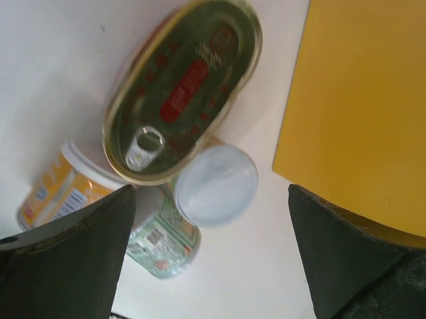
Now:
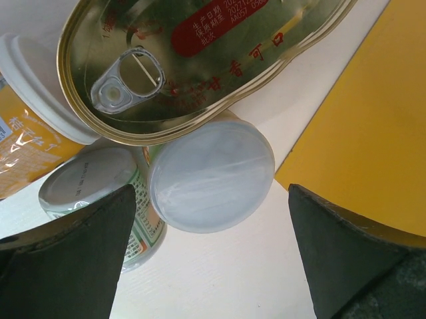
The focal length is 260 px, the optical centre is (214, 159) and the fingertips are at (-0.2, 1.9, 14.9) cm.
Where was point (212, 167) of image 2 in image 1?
[212, 180]
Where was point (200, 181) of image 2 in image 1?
[207, 191]
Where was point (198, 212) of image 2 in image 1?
[214, 211]
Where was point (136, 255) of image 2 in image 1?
[184, 257]
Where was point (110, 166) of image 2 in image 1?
[148, 201]
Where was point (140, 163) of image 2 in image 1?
[167, 193]
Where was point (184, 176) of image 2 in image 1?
[196, 191]
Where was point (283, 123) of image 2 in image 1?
[262, 128]
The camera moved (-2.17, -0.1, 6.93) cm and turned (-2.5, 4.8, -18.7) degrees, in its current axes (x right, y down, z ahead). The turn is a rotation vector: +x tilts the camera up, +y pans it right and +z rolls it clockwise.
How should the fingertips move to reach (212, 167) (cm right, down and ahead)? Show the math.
In image 1: (212, 180)
Lens distortion: small
With the camera's turn undone = (212, 180) rotated by (2.5, -4.8, 18.7) degrees = (186, 164)
Disparity in x = 186 − 212 = -26 px
Pixels from centre = 186 − 214 = -28 px
Depth = (focal length × move right − pixels from centre × move ahead) ÷ disparity = (260 × (-2.17) − (-28) × 6.93) ÷ (-26) = (-564.2 − (-194.04)) ÷ (-26) = -370.16 ÷ (-26) = 14.2 cm
Right of the camera = (x − centre x) × depth ÷ focal length = (212 − 214) × 14.2 ÷ 260 = -0.1 cm
Down from the camera = (y − centre y) × depth ÷ focal length = (167 − 159) × 14.2 ÷ 260 = 0.4 cm
From the fingertips = (right, down, depth) − fingertips = (-0.1, 0.4, 14.2) − (-0.2, 1.9, 14.9) = (0.1, -1.5, -0.7) cm
Would the fingertips close on that exact spot? maybe
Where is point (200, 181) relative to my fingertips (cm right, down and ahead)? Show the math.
In image 1: (207, 191)
Lens distortion: small
With the camera's turn undone = (207, 191) rotated by (2.5, -4.8, 18.7) degrees = (177, 172)
Disparity in x = 177 − 200 = -23 px
Pixels from centre = 177 − 214 = -37 px
Depth = (focal length × move right − pixels from centre × move ahead) ÷ disparity = (260 × (-2.17) − (-37) × 6.93) ÷ (-23) = (-564.2 − (-256.41)) ÷ (-23) = -307.79 ÷ (-23) = 13.4 cm
Right of the camera = (x − centre x) × depth ÷ focal length = (200 − 214) × 13.4 ÷ 260 = -0.7 cm
Down from the camera = (y − centre y) × depth ÷ focal length = (181 − 159) × 13.4 ÷ 260 = 1.1 cm
From the fingertips = (right, down, depth) − fingertips = (-0.7, 1.1, 13.4) − (-0.2, 1.9, 14.9) = (-0.5, -0.8, -1.5) cm
Would the fingertips close on that exact spot? maybe
